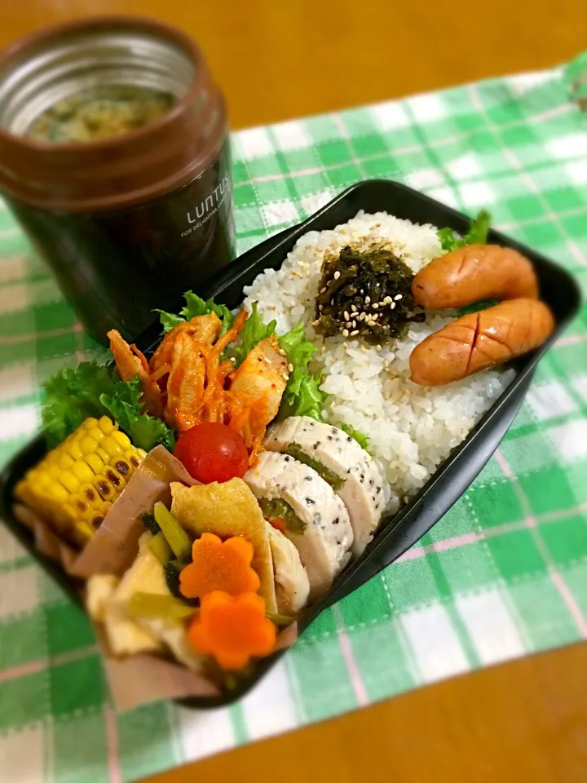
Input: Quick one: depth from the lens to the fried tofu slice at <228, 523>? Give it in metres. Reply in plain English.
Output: The distance from the camera to the fried tofu slice at <228, 523> is 0.282 metres.
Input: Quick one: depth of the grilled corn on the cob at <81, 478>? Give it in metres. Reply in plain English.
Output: The distance from the camera to the grilled corn on the cob at <81, 478> is 0.281 metres.
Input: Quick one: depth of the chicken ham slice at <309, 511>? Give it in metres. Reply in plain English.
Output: The distance from the camera to the chicken ham slice at <309, 511> is 0.295 metres.
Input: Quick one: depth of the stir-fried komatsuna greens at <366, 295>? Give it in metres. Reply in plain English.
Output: The distance from the camera to the stir-fried komatsuna greens at <366, 295> is 0.346 metres.
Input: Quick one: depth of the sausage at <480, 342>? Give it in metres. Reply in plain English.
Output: The distance from the camera to the sausage at <480, 342> is 0.328 metres.
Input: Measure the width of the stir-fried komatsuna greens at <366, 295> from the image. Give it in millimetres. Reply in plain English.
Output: Side to side, the width of the stir-fried komatsuna greens at <366, 295> is about 39 millimetres.
